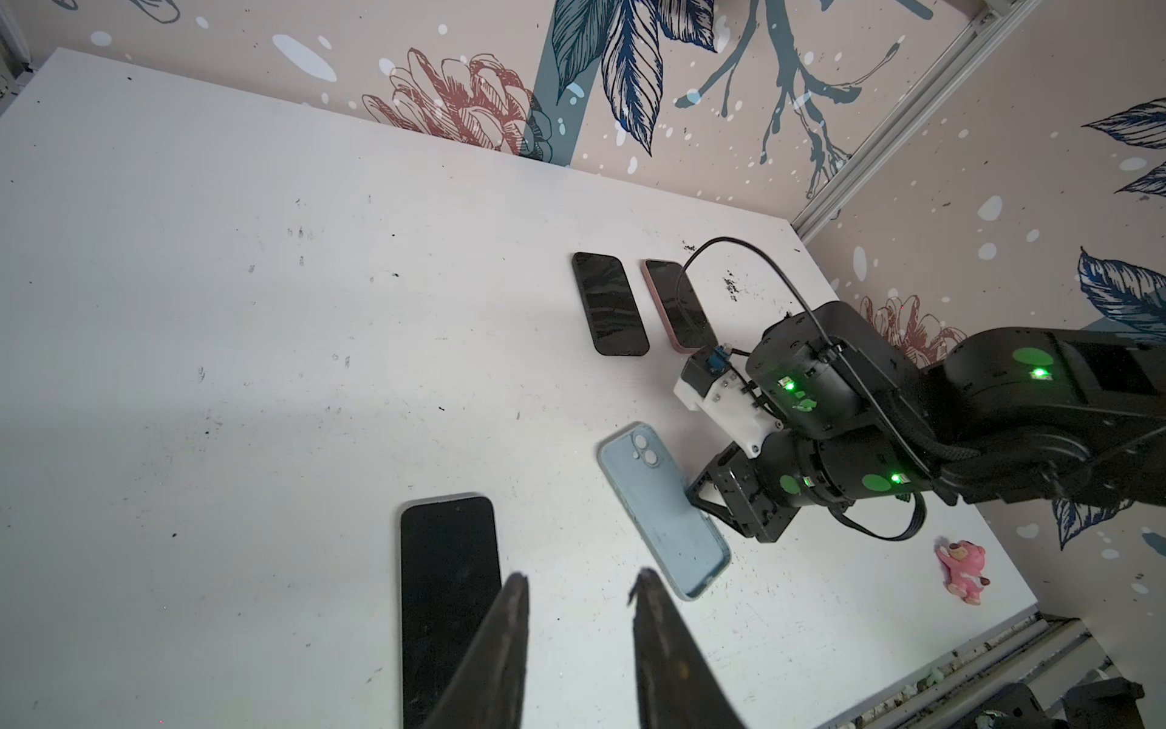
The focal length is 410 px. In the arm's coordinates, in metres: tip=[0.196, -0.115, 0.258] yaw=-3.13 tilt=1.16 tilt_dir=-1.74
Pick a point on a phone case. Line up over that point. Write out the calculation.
Phone case: at (686, 542)
Spot straight below the gripper: (438, 661)
Error right in the image ≈ 0.213 m
Error up in the image ≈ 0.090 m
Image right, in the arm's axes = (cos(yaw), sin(yaw)) = (cos(-3.13), sin(-3.13)) = (-1.000, -0.012)
Image up, in the arm's axes = (-sin(yaw), cos(yaw)) = (0.012, -1.000)
Move = error right × image right + error up × image up = 0.213 × (-1.000, -0.012) + 0.090 × (0.012, -1.000) = (-0.212, -0.093) m
New position = tip + move = (0.196, -0.115) + (-0.212, -0.093) = (-0.016, -0.208) m
Distance to move = √((-0.212)² + (-0.093)²) = 0.232 m
Lined up before the move (within 0.02 m)? 0.232 ≥ 0.02, so no
